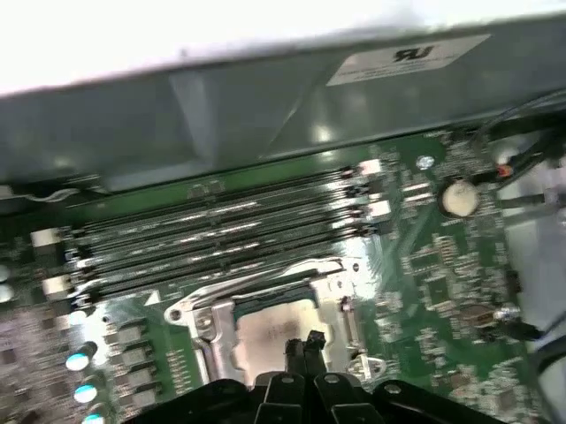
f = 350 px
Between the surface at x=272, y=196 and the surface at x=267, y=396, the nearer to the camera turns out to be the surface at x=267, y=396.
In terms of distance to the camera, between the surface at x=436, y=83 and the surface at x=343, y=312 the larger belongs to the surface at x=343, y=312.
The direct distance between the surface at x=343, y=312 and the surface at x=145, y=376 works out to 101 mm.
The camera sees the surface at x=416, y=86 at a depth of 97 mm.
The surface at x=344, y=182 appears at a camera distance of 183 mm.
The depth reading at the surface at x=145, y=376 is 163 mm.
